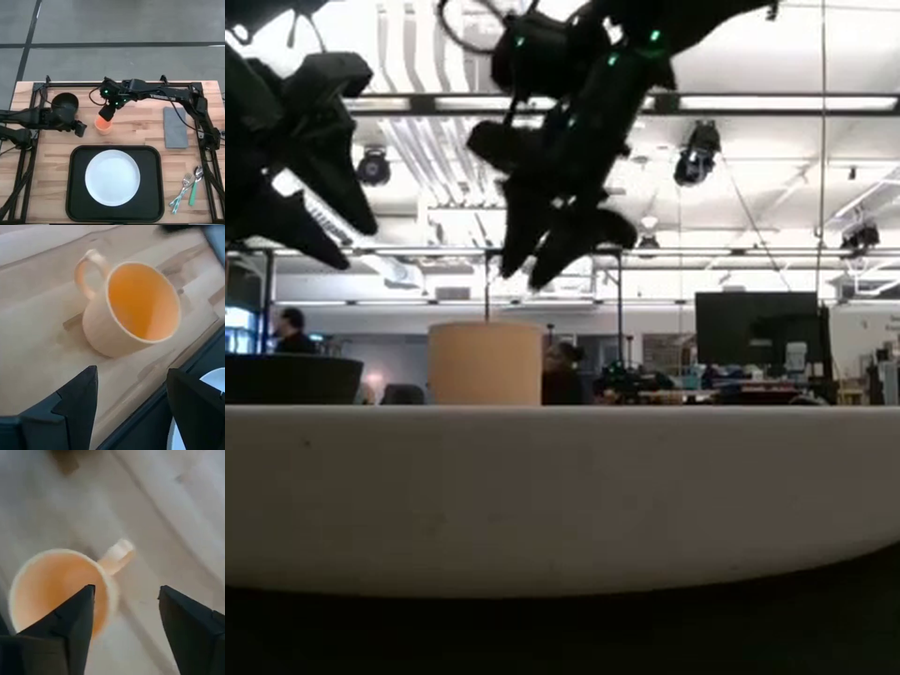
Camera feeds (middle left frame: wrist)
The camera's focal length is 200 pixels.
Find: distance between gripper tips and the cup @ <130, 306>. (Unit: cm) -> 16.8
